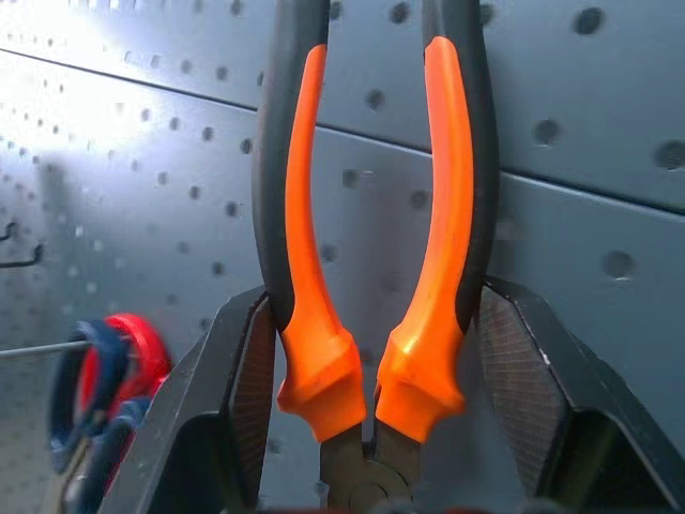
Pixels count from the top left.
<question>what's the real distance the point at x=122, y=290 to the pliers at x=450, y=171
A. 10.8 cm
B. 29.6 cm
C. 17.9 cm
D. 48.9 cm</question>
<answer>C.</answer>
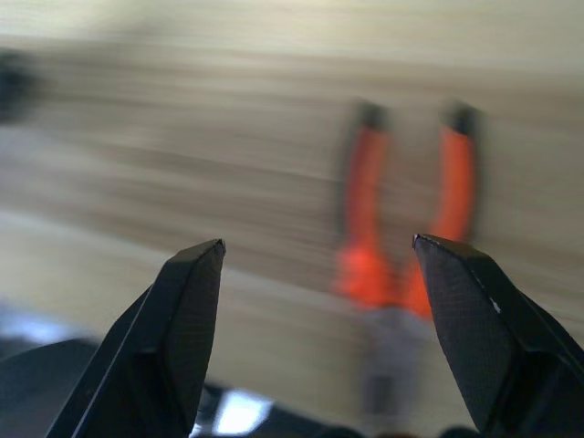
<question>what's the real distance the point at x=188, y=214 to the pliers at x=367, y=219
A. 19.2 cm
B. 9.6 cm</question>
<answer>B.</answer>
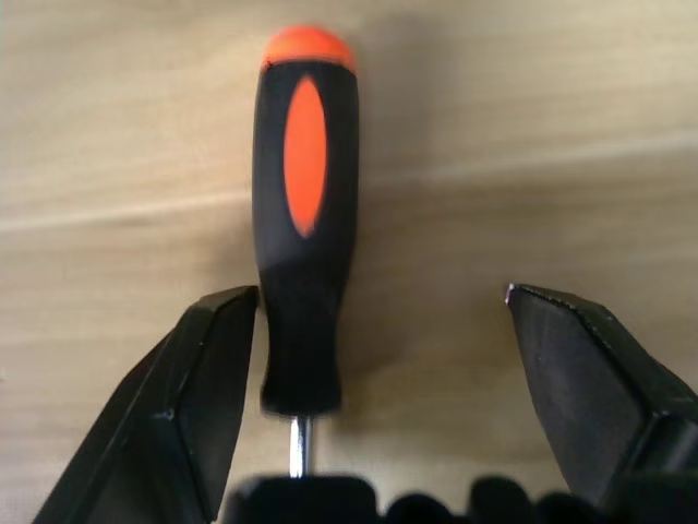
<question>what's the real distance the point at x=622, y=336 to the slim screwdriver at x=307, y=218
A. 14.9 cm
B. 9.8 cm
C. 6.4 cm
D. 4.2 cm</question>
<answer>C.</answer>
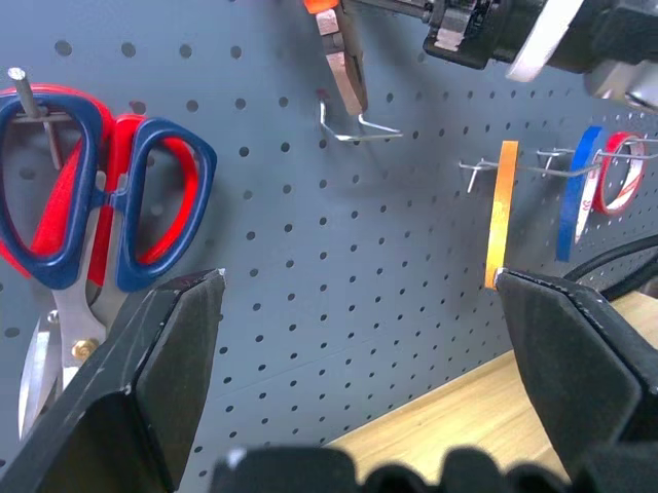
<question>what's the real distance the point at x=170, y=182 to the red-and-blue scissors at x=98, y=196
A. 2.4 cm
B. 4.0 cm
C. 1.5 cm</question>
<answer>B.</answer>
